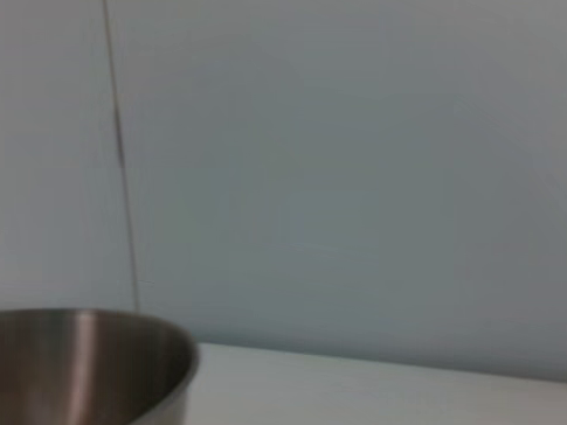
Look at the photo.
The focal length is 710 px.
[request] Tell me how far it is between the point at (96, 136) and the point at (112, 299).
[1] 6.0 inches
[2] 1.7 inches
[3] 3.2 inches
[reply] [1]
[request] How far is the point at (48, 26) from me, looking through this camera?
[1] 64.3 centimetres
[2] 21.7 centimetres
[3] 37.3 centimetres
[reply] [1]
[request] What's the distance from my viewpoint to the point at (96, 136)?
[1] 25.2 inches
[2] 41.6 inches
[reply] [1]
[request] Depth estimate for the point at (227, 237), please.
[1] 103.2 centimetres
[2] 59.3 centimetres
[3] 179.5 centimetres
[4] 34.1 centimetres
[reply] [2]
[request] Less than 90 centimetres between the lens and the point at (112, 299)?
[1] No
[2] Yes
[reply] [2]
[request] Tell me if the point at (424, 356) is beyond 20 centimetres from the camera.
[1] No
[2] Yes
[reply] [2]
